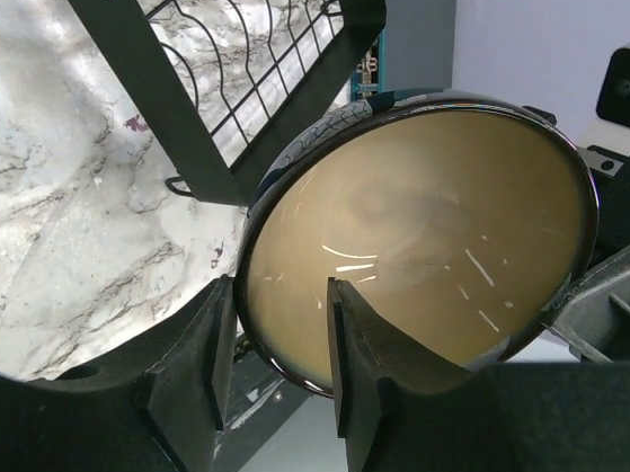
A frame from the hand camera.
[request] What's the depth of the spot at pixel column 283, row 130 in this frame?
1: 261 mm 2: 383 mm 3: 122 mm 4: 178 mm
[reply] 2
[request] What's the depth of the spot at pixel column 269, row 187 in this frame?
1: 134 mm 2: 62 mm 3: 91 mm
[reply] 1
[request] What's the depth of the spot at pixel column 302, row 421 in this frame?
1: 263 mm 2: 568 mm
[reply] 2
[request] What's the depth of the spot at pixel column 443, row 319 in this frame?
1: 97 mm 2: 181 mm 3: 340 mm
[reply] 2
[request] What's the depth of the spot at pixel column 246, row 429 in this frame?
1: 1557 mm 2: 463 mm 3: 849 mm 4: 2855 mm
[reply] 2
